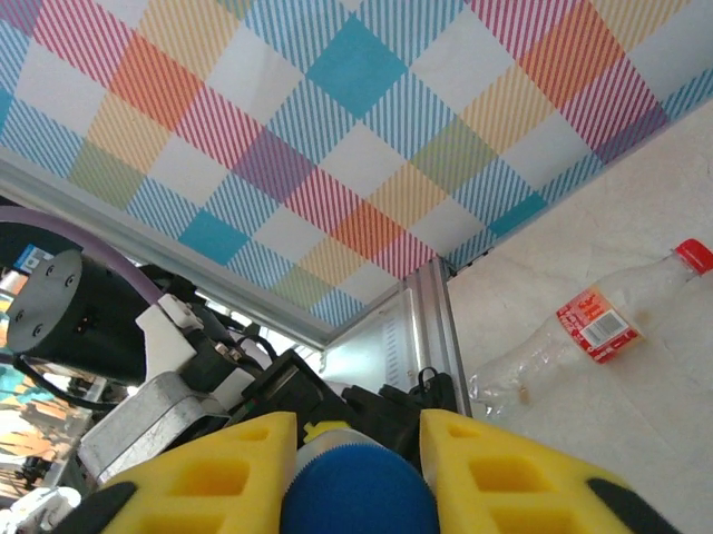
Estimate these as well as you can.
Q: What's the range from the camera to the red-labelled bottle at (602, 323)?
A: 14.9 inches
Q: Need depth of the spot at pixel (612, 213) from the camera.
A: 19.4 inches
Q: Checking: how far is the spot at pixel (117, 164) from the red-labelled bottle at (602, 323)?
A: 24.5 inches
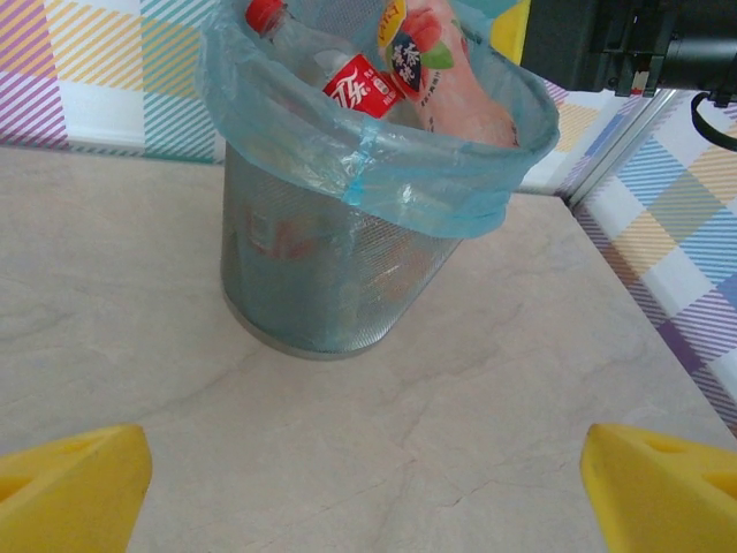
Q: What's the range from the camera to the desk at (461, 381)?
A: 20.2 inches
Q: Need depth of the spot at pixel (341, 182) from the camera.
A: 10.2 inches
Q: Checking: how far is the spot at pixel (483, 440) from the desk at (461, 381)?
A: 2.7 inches
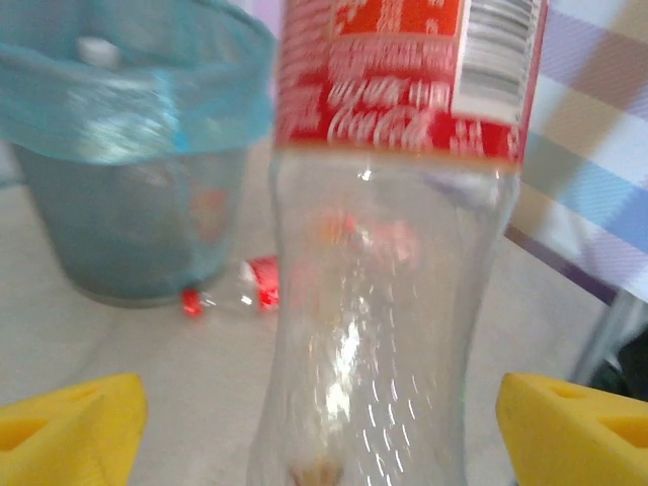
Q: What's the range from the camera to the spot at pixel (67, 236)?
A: 15.2 inches
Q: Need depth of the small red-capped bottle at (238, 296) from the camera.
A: 19.9 inches
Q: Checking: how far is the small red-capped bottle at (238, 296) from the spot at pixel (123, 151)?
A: 10.4 inches
